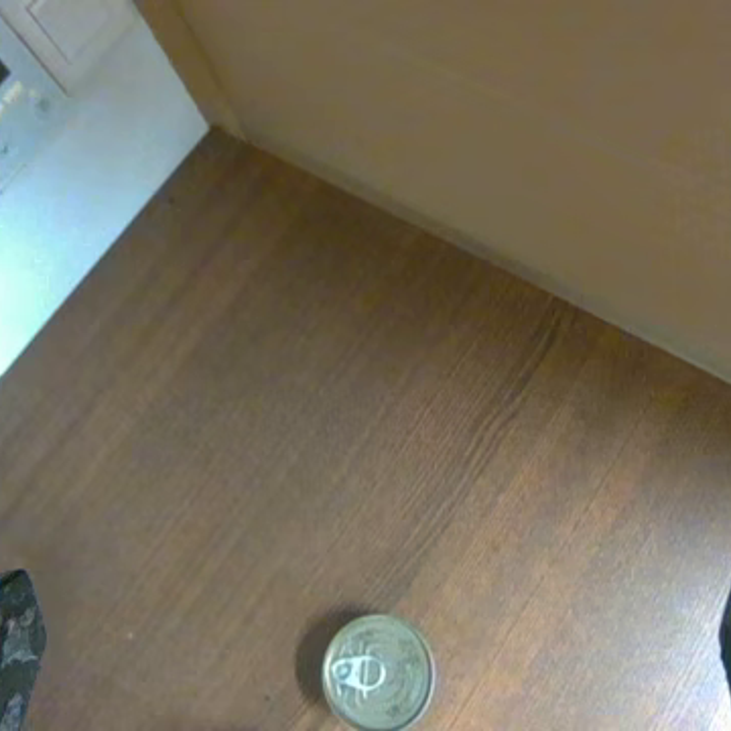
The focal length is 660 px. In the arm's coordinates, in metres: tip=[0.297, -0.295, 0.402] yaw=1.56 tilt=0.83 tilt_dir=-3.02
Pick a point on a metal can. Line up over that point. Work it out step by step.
Metal can: at (380, 671)
Where the gripper would land: (469, 627)
Offset right in the image ≈ -0.060 m
Offset up in the image ≈ -0.028 m
Image right, in the arm's axes = (cos(yaw), sin(yaw)) = (cos(1.56), sin(1.56)) = (0.011, 1.000)
Image up, in the arm's axes = (-sin(yaw), cos(yaw)) = (-1.000, 0.011)
Move = offset right * image right + offset up * image up = -0.060 * (0.011, 1.000) + (-0.028) * (-1.000, 0.011) = (0.027, -0.060) m
Goal = tip + move = (0.297, -0.295) + (0.027, -0.060) = (0.324, -0.355) m
Distance to move = sqrt(0.027^2 + (-0.060)^2) = 0.066 m
Lined up before moving (within 0.02 m)? 0.066 >= 0.02, so no
